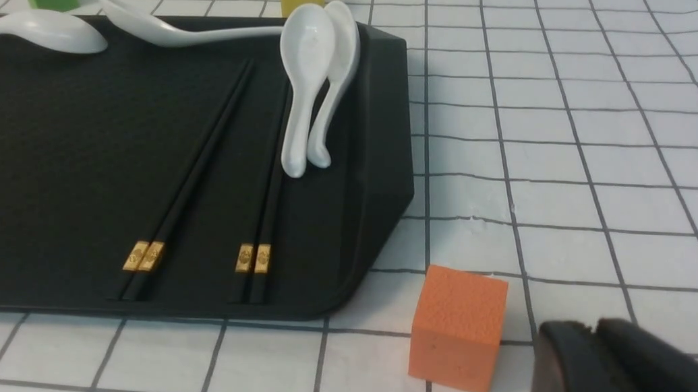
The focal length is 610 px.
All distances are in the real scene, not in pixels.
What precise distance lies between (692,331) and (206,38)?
1.202ft

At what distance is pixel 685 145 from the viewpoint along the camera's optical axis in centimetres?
37.3

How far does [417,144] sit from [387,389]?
17.1 centimetres

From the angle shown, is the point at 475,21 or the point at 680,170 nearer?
the point at 680,170

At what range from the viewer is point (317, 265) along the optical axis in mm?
296

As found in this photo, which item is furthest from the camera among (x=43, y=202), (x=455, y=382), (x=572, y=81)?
(x=572, y=81)

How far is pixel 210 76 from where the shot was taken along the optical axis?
1.419ft

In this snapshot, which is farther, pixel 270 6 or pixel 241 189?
pixel 270 6

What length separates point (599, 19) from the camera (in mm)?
502

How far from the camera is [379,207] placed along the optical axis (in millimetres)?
298

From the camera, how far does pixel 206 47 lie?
463 millimetres

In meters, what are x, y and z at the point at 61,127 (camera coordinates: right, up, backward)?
(-0.180, 0.043, -0.381)

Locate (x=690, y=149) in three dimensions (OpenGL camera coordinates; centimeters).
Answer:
(20.1, 2.7, -37.0)

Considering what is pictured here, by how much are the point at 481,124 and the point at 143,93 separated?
22.5 cm

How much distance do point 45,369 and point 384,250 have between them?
0.162 meters

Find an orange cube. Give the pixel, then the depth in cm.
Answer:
[458, 328], 23.2 cm

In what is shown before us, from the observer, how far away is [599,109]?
1.321ft

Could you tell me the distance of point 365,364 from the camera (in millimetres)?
256
